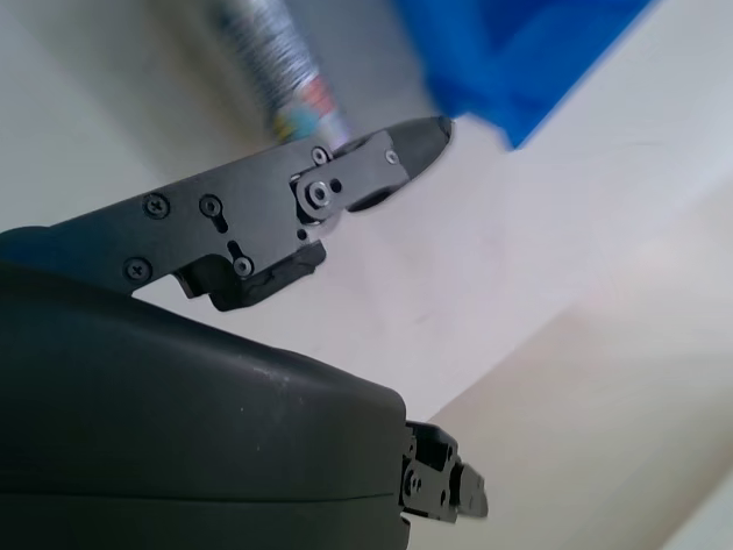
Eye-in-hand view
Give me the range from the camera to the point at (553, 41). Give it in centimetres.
About 30.7 centimetres.
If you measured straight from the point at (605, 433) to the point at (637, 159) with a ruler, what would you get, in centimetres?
46.1 centimetres or so.
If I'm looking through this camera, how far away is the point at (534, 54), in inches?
I'd say 12.2 inches.
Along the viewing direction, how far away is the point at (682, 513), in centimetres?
About 65.6 centimetres from the camera.
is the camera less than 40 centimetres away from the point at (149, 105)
Yep
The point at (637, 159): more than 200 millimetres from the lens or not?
Yep
